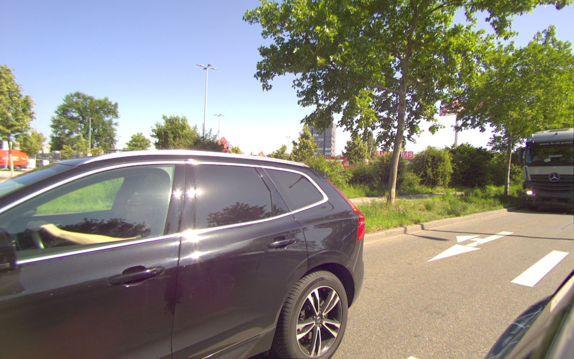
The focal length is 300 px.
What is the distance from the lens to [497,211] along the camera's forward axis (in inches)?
496

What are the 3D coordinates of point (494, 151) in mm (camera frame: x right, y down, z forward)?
(24912, -2781, 34982)

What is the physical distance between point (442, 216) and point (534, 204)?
8199 mm

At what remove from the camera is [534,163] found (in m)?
14.2

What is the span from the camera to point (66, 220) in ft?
8.37

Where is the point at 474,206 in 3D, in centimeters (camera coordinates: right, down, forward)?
(834, 126, 1294)

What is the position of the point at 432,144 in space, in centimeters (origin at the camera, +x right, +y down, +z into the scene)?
(1394, -286, 2765)

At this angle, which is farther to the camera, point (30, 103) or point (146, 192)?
point (30, 103)

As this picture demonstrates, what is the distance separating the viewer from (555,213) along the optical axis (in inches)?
511

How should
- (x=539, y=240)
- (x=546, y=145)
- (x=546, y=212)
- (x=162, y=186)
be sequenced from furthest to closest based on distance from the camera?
(x=546, y=145) > (x=546, y=212) > (x=539, y=240) > (x=162, y=186)

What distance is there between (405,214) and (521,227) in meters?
3.55

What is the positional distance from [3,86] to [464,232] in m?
21.1

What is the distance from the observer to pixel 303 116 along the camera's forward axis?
935 centimetres

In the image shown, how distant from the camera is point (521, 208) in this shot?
48.7 ft

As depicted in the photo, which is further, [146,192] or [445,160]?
[445,160]

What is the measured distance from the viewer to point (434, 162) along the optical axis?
27798mm

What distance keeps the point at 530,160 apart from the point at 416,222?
33.6 feet

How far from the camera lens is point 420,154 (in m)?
28.5

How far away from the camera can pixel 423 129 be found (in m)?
12.8

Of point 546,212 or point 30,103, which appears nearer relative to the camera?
point 546,212

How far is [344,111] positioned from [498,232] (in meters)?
5.27

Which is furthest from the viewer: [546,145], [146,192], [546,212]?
[546,145]

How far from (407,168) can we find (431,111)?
16.3 m
